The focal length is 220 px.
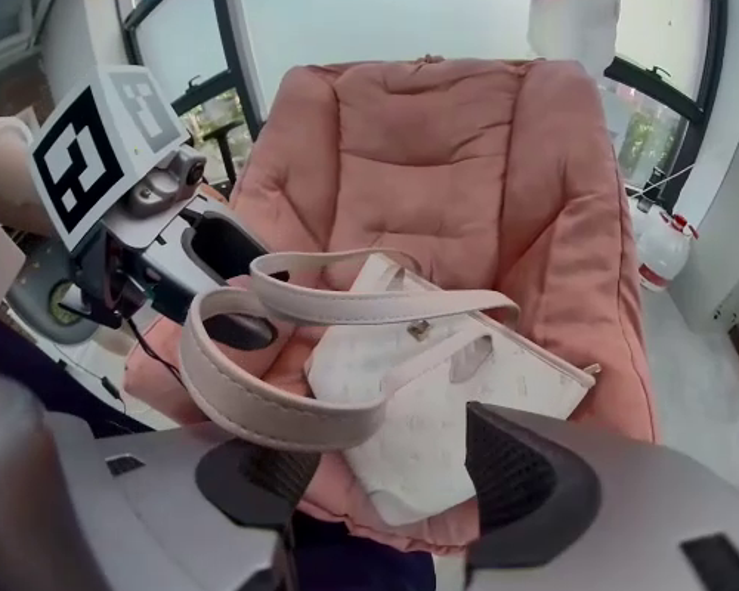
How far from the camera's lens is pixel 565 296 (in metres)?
0.20

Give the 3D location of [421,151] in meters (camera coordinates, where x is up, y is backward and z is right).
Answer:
(0.283, -0.386, 0.099)

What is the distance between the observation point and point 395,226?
0.45 meters

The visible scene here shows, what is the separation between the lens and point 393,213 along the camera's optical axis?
0.44 meters

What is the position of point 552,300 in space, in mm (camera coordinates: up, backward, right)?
(-6, -214, 212)

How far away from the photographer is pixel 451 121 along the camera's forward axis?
1.095 feet

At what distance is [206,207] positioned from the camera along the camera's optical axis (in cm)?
15.6

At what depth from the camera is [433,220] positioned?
0.42 meters

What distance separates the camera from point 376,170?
0.43 metres

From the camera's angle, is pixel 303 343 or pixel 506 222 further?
pixel 303 343

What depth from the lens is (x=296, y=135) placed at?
38.3 cm

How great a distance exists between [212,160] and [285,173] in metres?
1.54

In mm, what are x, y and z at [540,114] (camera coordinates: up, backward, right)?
(303, -248, 276)

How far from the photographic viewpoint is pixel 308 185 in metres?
0.42

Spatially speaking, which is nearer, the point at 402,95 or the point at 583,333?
the point at 583,333

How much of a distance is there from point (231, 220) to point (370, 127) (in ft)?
1.22

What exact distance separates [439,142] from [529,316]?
13.76 inches

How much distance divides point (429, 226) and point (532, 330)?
281mm

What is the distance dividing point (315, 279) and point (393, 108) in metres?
0.38

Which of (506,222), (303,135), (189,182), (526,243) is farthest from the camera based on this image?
(303,135)

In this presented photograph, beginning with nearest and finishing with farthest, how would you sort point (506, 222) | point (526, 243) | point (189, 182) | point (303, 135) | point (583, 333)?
point (189, 182) → point (583, 333) → point (526, 243) → point (506, 222) → point (303, 135)

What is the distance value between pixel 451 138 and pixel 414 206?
0.15 m

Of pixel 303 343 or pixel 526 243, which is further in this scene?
pixel 303 343
